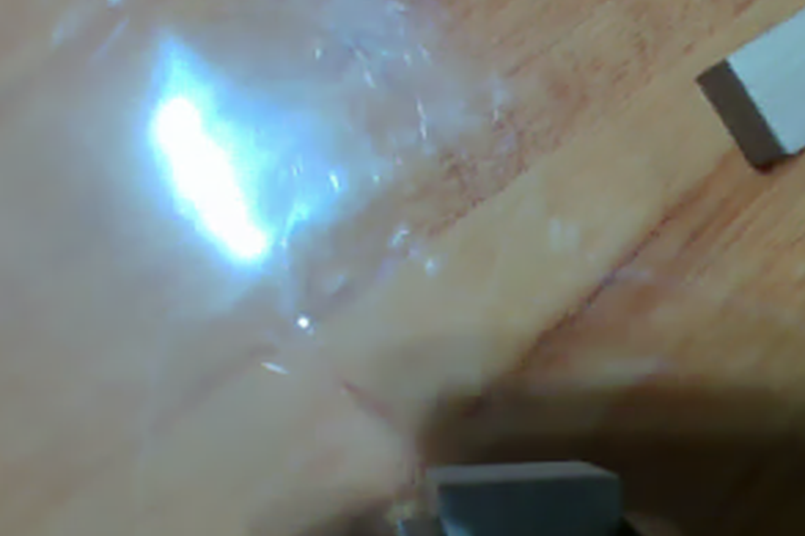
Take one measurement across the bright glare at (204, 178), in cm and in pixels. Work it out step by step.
Physical size ~ 5.0 cm
Edge pixels: (165, 99), (246, 261)
Size in the image = sqrt((246 - 165)**2 + (261 - 99)**2) = 181 px
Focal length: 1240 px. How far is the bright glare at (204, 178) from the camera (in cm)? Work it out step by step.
Depth = focal length * physical size / size in the image = 1240 * 5.0 / 181 = 34.3 cm
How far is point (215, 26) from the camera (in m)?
0.341
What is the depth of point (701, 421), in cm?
34.0
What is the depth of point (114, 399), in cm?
34.2
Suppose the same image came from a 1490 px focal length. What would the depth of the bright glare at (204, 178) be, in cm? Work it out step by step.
Depth = focal length * physical size / size in the image = 1490 * 5.0 / 181 = 41.2 cm
